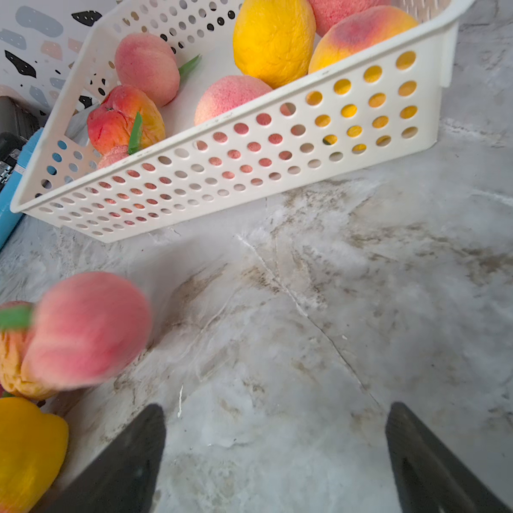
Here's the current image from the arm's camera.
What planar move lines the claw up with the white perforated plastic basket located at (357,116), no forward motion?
4.3 cm to the right, then 8.1 cm up

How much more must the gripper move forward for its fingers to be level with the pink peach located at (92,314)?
~7.9 cm

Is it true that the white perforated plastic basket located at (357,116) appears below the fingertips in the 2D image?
No

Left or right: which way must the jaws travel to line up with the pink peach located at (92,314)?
Left

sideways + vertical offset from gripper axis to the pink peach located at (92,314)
11.4 cm to the left, then 2.1 cm down

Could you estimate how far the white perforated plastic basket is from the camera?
~15.8 cm

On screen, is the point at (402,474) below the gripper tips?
Yes

